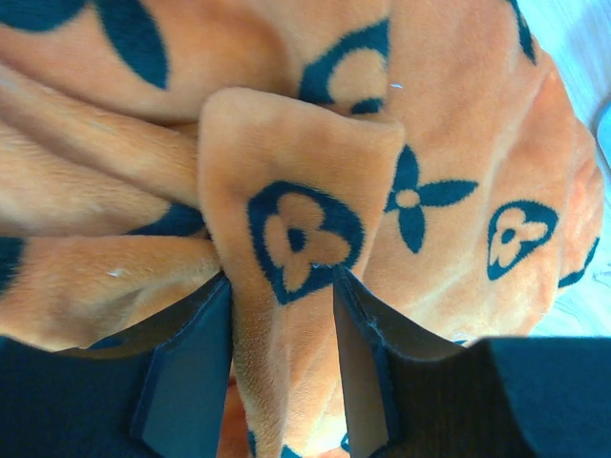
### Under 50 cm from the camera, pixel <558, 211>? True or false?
True

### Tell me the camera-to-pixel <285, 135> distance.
11.4 cm

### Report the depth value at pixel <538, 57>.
15.2 cm

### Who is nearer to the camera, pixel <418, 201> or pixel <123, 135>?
Pixel <123, 135>

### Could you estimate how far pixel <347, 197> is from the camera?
13.2 cm

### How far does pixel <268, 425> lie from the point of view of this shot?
13.5 cm

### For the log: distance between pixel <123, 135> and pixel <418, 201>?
12.1 cm

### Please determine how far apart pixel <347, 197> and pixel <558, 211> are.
14.5 cm

